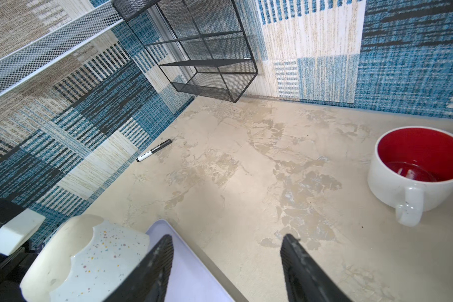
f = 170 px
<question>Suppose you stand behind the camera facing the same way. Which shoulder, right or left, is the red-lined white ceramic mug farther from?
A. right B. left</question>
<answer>B. left</answer>
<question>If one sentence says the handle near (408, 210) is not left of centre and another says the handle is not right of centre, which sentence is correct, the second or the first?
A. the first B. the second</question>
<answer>A. the first</answer>
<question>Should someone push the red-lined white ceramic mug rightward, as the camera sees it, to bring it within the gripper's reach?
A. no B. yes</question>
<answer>A. no</answer>
